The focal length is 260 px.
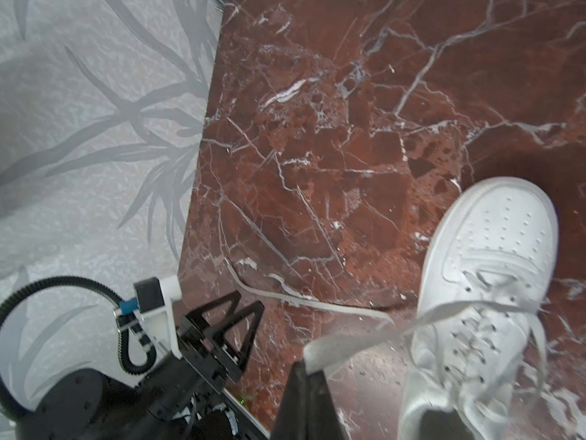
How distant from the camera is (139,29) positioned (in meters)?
0.509

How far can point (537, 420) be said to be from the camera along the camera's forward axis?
0.767 ft

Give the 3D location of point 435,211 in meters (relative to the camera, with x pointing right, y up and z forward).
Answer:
(0.166, 0.009, 0.295)

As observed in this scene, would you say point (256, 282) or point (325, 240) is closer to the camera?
point (325, 240)

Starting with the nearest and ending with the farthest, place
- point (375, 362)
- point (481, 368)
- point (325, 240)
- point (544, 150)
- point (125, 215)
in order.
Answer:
1. point (481, 368)
2. point (544, 150)
3. point (375, 362)
4. point (325, 240)
5. point (125, 215)

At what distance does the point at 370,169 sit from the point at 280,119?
0.611ft

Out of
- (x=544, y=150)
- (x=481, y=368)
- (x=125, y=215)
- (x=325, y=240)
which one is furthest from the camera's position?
(x=125, y=215)

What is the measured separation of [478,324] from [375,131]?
0.238 metres

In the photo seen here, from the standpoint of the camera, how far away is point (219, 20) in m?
0.613

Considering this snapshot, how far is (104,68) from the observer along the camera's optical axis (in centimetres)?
48.5

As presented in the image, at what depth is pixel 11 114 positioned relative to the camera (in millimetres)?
418

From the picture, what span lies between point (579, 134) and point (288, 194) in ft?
1.100

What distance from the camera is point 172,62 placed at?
563 mm

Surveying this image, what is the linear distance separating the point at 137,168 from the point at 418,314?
0.580 m

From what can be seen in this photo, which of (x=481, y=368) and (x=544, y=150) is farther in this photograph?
(x=544, y=150)

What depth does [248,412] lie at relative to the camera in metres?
0.461

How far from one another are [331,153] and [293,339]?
27.5cm

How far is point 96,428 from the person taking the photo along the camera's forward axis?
228mm

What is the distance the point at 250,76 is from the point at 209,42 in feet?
0.666

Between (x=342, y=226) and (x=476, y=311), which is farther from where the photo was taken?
(x=342, y=226)

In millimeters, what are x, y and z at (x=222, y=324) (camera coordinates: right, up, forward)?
(-82, -115, 307)

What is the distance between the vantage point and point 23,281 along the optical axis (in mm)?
474

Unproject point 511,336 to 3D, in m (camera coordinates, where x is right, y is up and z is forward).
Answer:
(0.172, -0.085, 0.195)
